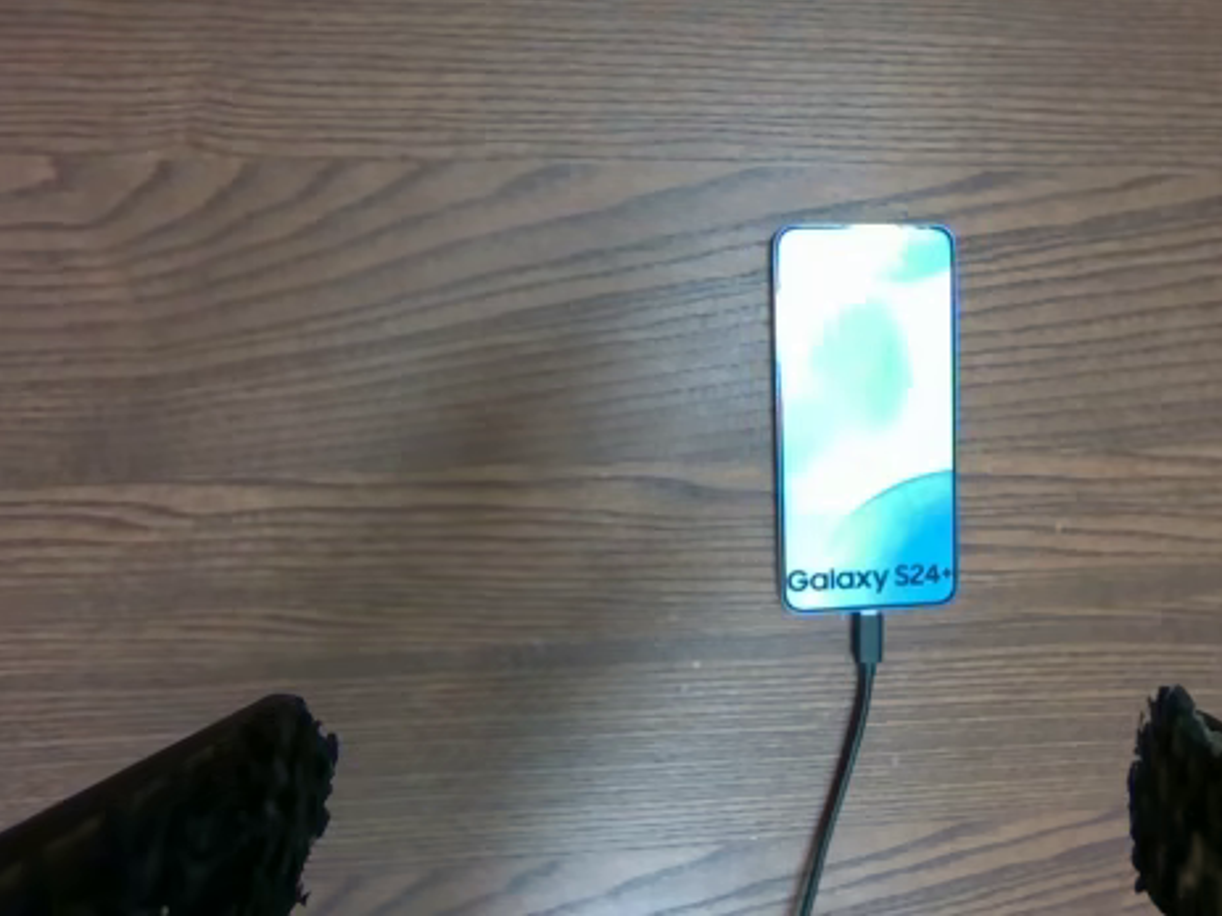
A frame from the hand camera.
| the phone maximum length | 156 mm |
| the phone measured width | 74 mm |
| the phone depth (from camera) | 346 mm |
